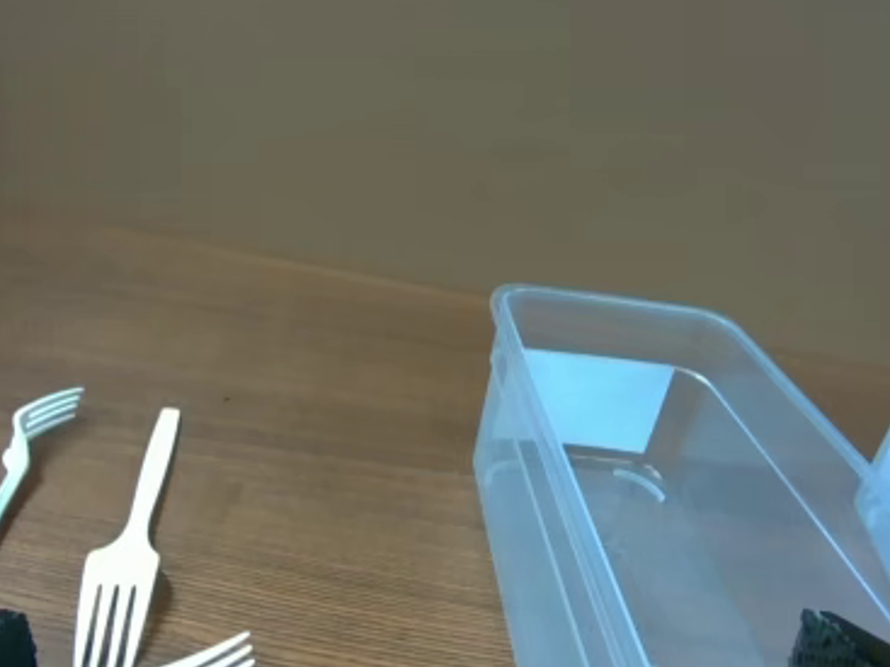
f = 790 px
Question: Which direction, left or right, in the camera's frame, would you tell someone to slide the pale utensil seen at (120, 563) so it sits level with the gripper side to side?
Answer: right

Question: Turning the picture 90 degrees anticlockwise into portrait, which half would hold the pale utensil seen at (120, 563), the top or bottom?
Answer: bottom

